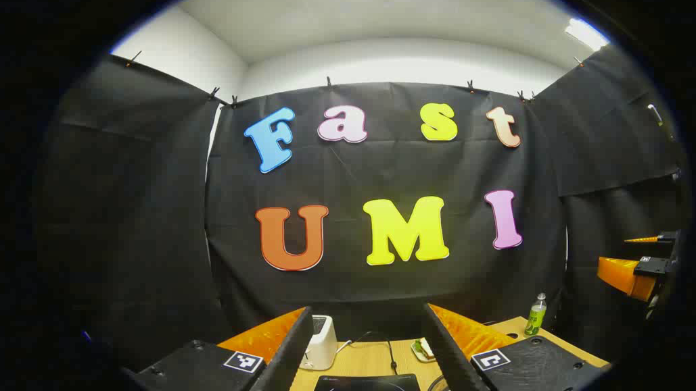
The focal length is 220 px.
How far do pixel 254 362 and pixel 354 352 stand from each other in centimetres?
75.2

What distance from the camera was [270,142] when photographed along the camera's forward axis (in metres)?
0.900

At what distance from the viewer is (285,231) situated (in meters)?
0.828

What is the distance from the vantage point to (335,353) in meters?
0.552

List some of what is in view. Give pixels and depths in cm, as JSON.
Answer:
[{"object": "green bottle", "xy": [536, 314], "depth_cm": 39.2}, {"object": "white toaster", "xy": [320, 342], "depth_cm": 46.5}]

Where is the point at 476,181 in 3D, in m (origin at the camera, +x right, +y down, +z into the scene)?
(0.547, -0.078, 0.809)

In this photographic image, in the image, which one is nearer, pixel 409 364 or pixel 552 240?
pixel 409 364

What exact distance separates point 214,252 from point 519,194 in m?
1.410

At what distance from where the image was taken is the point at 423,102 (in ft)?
2.960

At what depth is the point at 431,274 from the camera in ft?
2.476

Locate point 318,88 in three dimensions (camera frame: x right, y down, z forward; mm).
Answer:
(-157, -611, 950)

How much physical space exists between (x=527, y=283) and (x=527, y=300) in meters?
0.106

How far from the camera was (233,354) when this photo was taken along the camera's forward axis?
0.202 feet

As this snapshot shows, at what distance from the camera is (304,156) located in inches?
34.92

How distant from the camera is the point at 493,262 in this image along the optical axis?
723mm

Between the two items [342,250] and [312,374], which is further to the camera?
[342,250]

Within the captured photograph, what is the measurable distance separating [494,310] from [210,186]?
143.7cm
